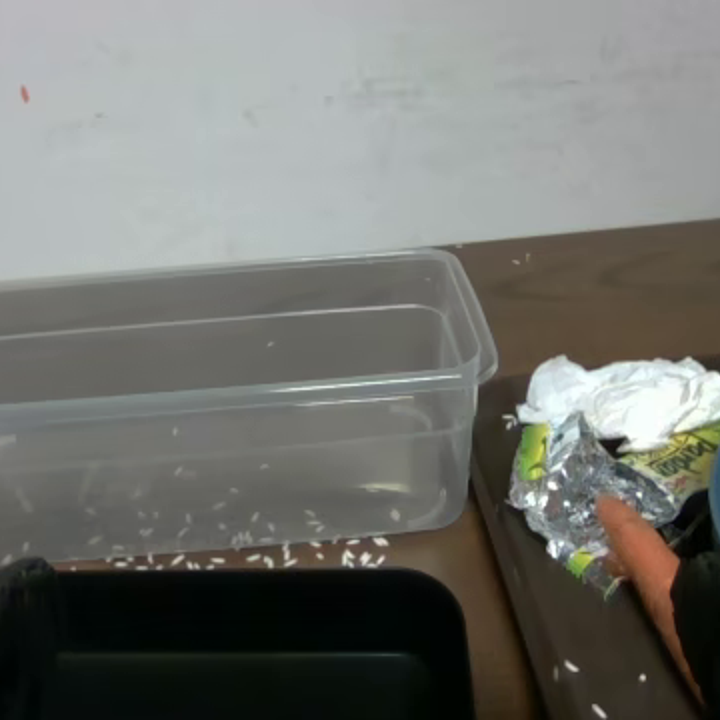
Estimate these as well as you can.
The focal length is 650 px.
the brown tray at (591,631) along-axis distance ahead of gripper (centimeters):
12
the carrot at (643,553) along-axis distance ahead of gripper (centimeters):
14
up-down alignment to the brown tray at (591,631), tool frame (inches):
down by 6
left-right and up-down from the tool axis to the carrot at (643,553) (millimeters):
right by 115; down by 121
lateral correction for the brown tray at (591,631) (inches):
right by 4
